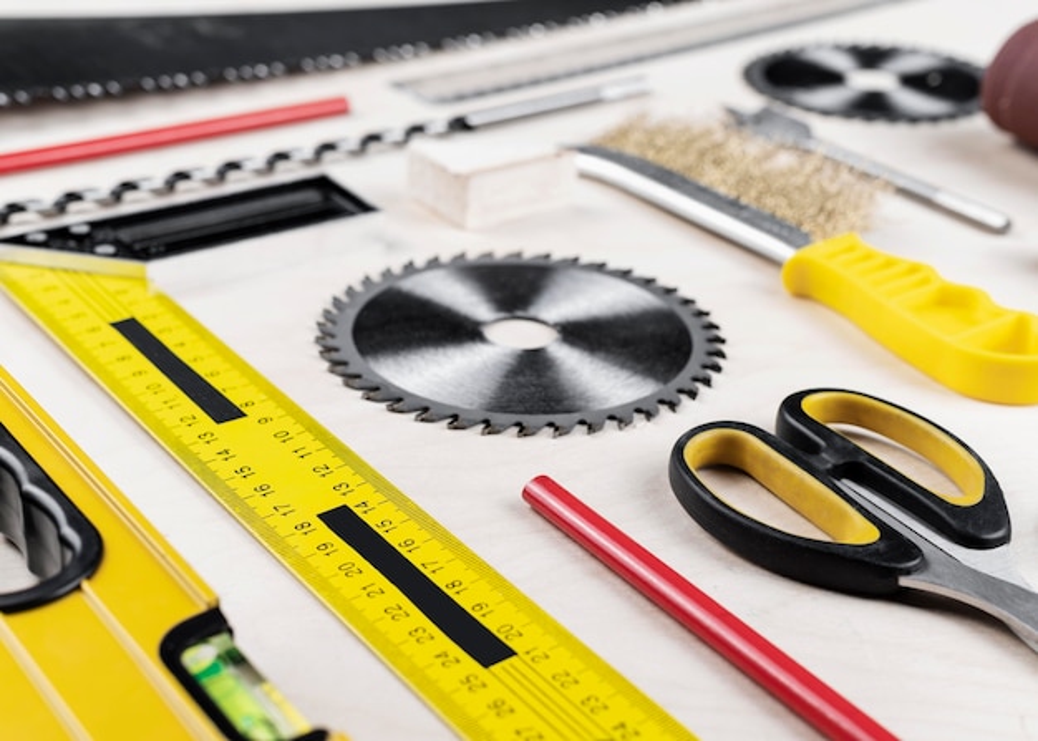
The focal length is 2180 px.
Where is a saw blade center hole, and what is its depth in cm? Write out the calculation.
Position in the image: (519, 334)
Edges: (481, 329), (557, 335)
Size in the image = sqrt((557 - 481)^2 + (335 - 329)^2) = 76 px
Physical size: about 2.1 cm
Distance from the camera = focal length * physical size / size in the image = 2180 * 2.1 / 76 = 60.2 cm
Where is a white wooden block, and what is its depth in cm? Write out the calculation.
Position in the image: (489, 179)
Edges: (408, 178), (576, 181)
Size in the image = sqrt((576 - 408)^2 + (181 - 178)^2) = 168 px
Physical size: about 5.0 cm
Distance from the camera = focal length * physical size / size in the image = 2180 * 5.0 / 168 = 64.9 cm
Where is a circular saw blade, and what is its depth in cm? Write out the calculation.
Position in the image: (519, 378)
Edges: (317, 339), (722, 352)
Size in the image = sqrt((722 - 317)^2 + (352 - 339)^2) = 405 px
Physical size: about 10.7 cm
Distance from the camera = focal length * physical size / size in the image = 2180 * 10.7 / 405 = 57.6 cm
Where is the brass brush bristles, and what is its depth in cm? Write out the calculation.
Position in the image: (753, 171)
Edges: (607, 131), (873, 211)
Size in the image = sqrt((873 - 607)^2 + (211 - 131)^2) = 278 px
Physical size: about 8.6 cm
Distance from the camera = focal length * physical size / size in the image = 2180 * 8.6 / 278 = 67.4 cm
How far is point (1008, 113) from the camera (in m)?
0.71
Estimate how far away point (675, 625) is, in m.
0.48
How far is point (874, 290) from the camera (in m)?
0.59
